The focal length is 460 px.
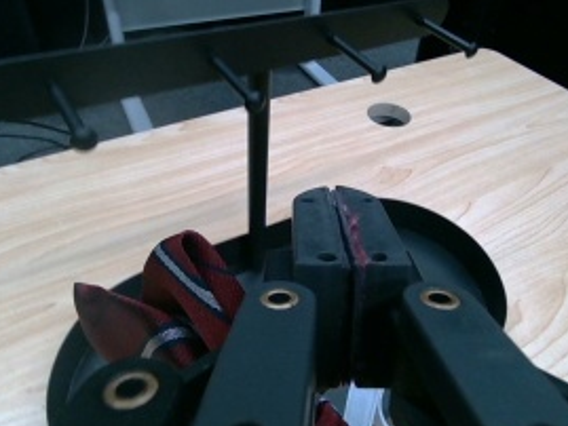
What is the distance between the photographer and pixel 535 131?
503 millimetres

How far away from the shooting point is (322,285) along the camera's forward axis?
8.1 centimetres

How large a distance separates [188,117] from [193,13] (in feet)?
1.195

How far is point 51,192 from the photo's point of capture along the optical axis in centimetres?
40.2

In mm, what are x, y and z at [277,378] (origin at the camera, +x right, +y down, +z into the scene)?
(-1, 20, 56)

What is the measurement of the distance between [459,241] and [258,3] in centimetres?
154.6

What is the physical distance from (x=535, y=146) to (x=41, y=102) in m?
0.477

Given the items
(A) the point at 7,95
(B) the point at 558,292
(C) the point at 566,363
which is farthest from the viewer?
(B) the point at 558,292

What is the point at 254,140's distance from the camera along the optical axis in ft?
0.909

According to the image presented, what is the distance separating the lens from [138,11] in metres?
1.517

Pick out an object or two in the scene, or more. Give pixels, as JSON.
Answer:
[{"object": "dark red striped tie", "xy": [178, 289]}]

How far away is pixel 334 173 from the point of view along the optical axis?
0.438 m

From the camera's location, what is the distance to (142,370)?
59mm

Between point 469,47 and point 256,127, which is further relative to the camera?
point 256,127

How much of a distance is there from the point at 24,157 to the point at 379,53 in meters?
1.466

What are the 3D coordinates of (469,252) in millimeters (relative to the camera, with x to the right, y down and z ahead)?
(141, 30, 348)

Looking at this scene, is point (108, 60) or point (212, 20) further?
point (212, 20)

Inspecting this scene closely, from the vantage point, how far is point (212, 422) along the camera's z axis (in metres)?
0.049
